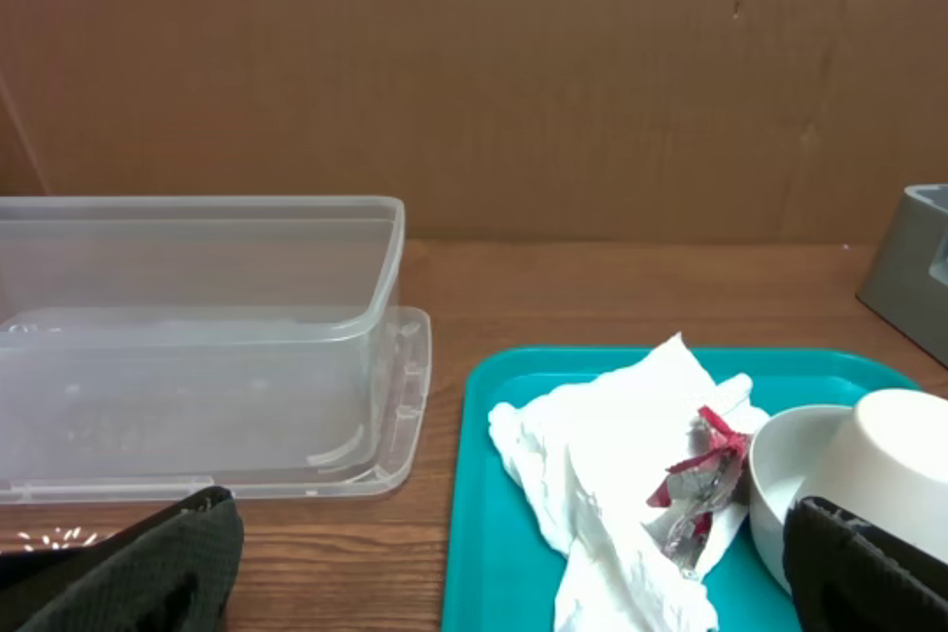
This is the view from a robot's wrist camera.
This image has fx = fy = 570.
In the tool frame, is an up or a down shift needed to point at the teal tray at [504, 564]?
down
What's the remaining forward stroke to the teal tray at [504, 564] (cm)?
around 12.0 cm
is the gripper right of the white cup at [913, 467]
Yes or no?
no
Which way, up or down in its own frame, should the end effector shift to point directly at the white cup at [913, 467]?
down
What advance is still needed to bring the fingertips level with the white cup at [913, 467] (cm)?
around 9.8 cm
